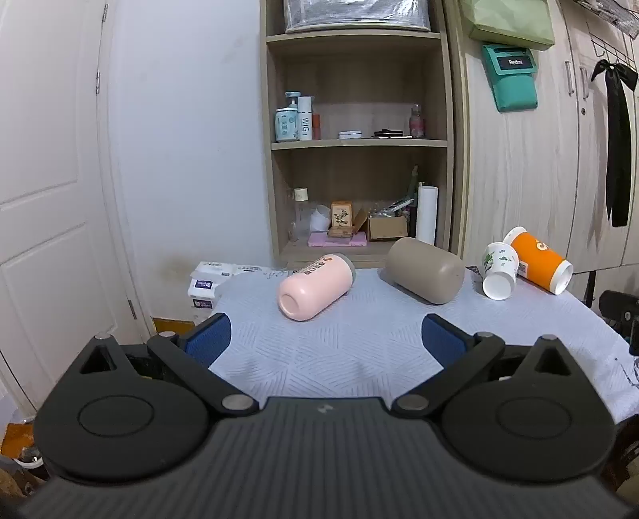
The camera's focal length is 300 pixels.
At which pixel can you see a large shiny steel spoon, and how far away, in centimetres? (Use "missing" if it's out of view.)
missing
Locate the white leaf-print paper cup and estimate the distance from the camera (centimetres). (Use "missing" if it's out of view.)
(499, 270), 38.6 cm
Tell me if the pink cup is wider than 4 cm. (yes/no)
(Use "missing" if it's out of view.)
Yes.
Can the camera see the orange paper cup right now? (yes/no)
Yes.
